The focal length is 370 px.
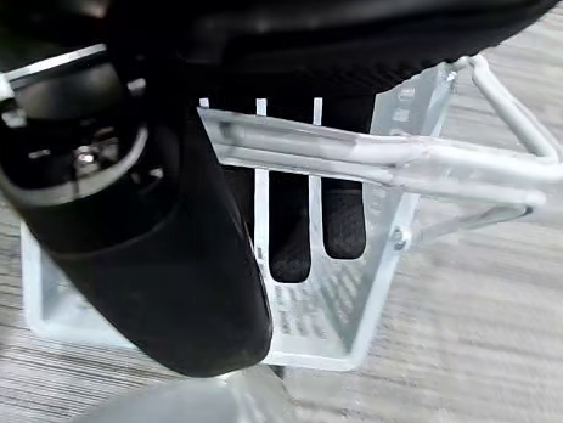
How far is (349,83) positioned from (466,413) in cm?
68.4

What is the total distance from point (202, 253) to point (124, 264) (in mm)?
14

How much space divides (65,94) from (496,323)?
751 mm

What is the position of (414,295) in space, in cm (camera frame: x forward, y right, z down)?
(65.3, 23.2, 14.8)

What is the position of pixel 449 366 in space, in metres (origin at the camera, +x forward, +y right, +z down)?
(0.617, 0.276, 0.256)

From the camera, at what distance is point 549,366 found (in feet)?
2.075

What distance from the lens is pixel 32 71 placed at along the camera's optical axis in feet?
0.160

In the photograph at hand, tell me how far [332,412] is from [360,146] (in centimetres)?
57.9

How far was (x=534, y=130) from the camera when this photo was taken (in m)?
0.159

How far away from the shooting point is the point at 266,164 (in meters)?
0.105

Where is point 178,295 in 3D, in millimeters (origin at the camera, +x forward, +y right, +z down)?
(70, -20, 16)

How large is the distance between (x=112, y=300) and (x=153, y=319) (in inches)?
0.41

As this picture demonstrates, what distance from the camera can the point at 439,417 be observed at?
58.7cm

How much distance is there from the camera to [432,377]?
607 millimetres

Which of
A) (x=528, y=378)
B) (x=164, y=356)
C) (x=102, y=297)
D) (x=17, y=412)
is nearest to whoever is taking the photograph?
(x=102, y=297)

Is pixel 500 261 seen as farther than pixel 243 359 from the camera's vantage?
Yes

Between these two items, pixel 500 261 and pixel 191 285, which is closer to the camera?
pixel 191 285

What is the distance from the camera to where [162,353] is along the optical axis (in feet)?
0.283

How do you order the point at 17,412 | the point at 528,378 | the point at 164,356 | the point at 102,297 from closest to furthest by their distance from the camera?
1. the point at 102,297
2. the point at 164,356
3. the point at 17,412
4. the point at 528,378

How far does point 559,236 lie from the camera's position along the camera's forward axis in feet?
2.375

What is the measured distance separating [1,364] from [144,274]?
66.7cm

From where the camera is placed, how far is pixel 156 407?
0.182 m

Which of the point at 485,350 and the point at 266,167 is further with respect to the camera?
the point at 485,350
